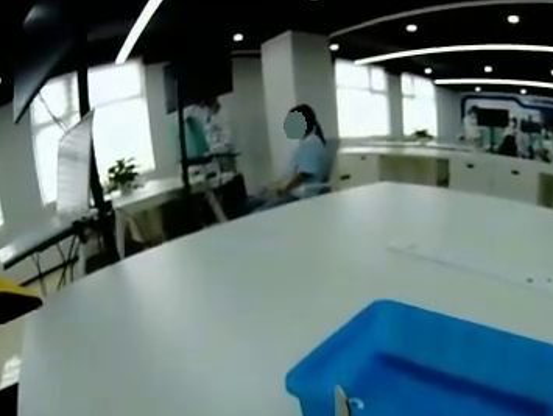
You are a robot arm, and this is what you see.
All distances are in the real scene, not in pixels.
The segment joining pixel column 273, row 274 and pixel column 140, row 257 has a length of 36.2 cm.
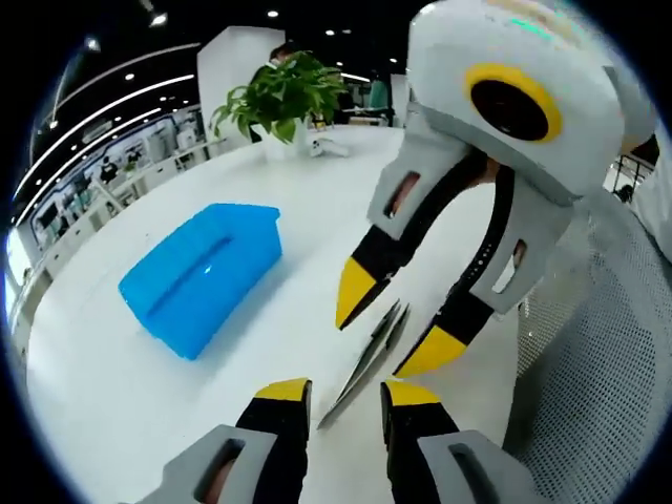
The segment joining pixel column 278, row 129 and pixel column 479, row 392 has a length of 63.9 cm.
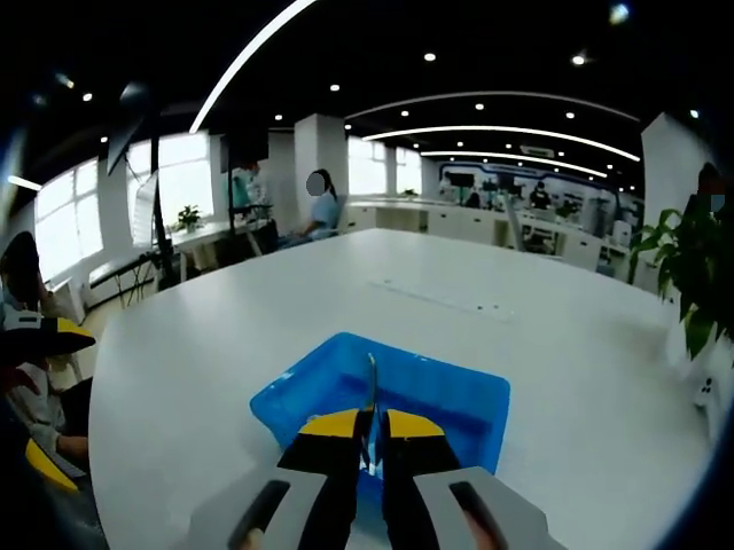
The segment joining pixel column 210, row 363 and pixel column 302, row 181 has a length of 412.0 cm.
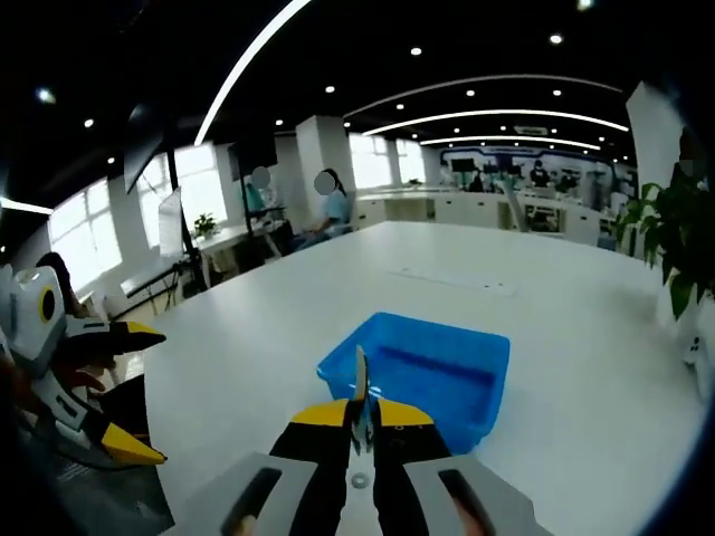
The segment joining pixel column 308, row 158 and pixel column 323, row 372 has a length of 423.0 cm.
